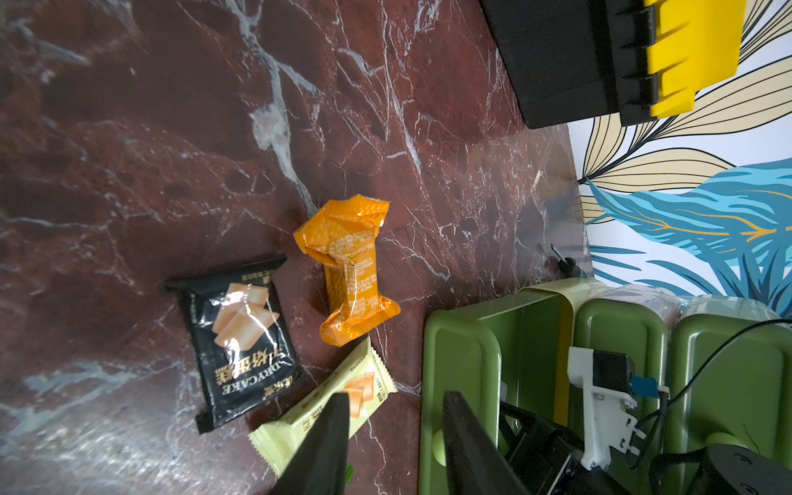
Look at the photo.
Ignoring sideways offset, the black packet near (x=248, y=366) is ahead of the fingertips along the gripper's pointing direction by 38mm.
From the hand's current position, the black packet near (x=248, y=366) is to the left.
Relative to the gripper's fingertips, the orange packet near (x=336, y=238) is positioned 34mm left, 19mm up and 85mm forward.
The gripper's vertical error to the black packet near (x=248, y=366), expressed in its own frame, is 27mm down.
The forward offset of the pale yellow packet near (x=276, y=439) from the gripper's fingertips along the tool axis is 32mm.
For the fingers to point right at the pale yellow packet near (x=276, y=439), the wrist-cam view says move down.
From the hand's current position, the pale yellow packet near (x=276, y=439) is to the left.
